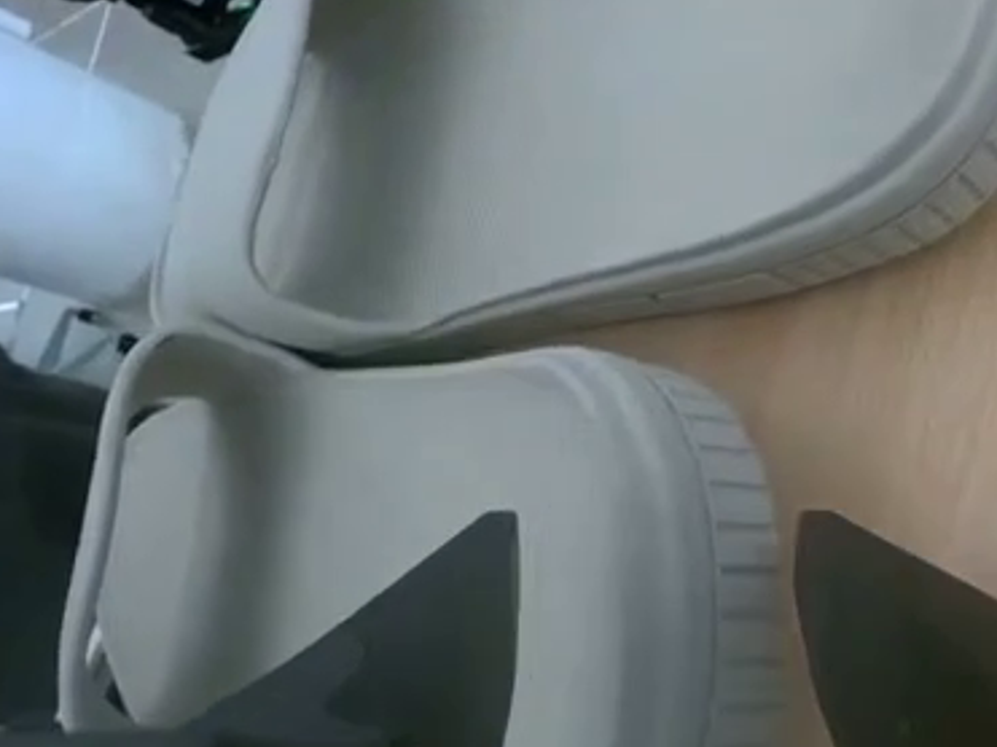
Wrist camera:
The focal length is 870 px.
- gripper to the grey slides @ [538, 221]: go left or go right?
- Left.
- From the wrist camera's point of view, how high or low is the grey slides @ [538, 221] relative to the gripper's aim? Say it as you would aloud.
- Up: three centimetres.
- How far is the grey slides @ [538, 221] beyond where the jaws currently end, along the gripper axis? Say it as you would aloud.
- Seven centimetres.
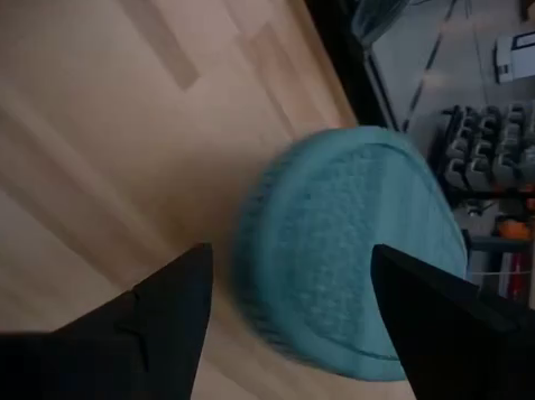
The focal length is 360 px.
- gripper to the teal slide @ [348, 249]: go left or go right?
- Right.
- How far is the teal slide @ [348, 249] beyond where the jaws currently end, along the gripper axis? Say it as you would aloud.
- Two centimetres.
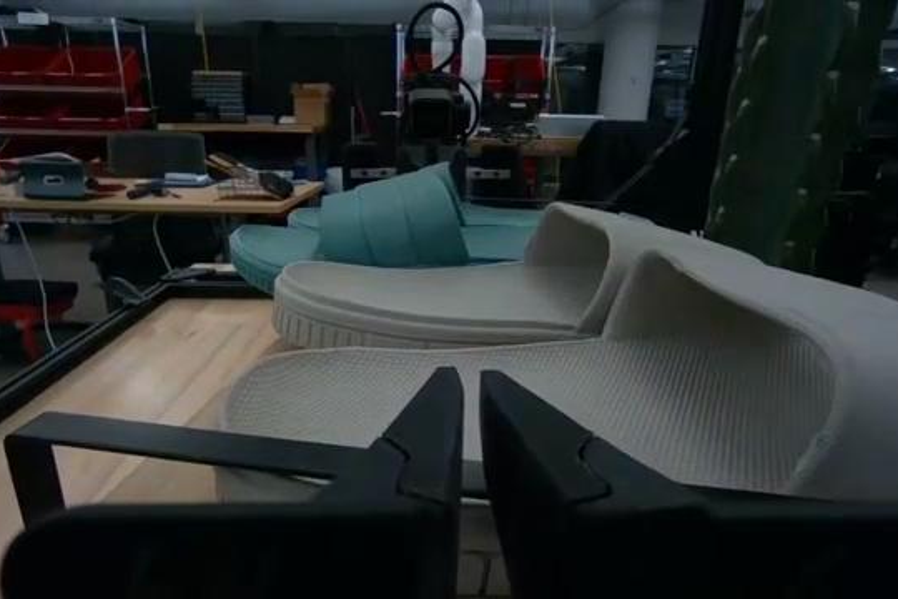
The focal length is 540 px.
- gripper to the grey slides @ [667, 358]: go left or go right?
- Right.
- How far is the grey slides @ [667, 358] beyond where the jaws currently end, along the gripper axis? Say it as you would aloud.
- Six centimetres.
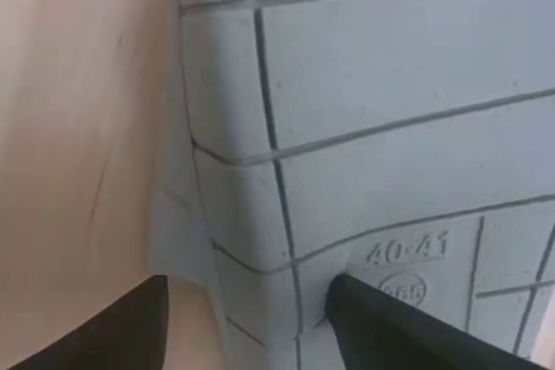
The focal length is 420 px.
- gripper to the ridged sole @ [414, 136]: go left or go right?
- Right.
